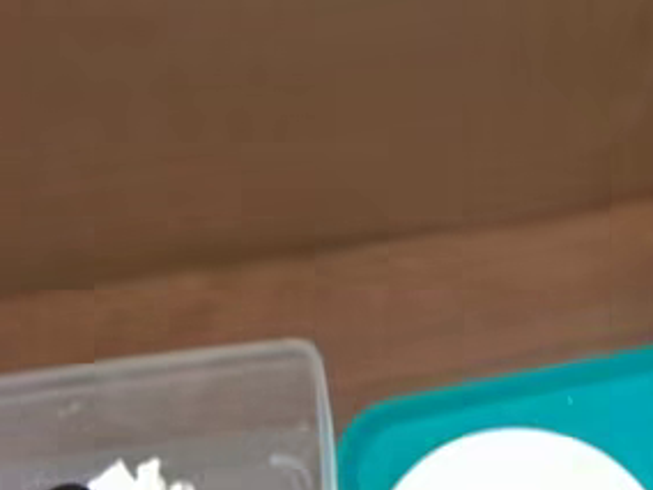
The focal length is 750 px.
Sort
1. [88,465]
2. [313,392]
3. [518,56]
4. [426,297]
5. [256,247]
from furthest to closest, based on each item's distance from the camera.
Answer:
[256,247] > [426,297] > [518,56] > [88,465] > [313,392]

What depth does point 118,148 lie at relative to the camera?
0.63 metres

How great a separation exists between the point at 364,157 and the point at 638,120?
0.810 feet

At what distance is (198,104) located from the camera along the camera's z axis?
60.4cm

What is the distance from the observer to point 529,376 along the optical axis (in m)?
0.54

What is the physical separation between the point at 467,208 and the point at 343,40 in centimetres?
20.1

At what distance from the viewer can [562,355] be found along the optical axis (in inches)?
22.44

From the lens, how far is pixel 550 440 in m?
0.49

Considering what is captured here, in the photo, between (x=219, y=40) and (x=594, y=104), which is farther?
(x=594, y=104)

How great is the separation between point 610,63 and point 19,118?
0.46 metres

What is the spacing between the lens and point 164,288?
69.2 cm

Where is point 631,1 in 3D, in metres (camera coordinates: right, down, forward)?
(0.241, -0.195, 0.563)

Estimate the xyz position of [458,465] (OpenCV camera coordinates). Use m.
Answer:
(0.090, 0.149, 0.494)

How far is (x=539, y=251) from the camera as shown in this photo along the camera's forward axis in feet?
2.17

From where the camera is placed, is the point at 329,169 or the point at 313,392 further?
the point at 329,169

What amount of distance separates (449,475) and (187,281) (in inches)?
12.29

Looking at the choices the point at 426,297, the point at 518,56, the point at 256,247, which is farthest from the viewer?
the point at 256,247

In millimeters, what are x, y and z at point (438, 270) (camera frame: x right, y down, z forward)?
(101, 23, 662)

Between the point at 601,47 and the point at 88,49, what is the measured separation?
1.280 feet

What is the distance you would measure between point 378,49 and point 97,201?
264mm

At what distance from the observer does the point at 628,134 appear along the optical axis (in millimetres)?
643

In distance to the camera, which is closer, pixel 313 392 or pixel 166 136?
pixel 313 392

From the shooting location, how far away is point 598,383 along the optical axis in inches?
21.27
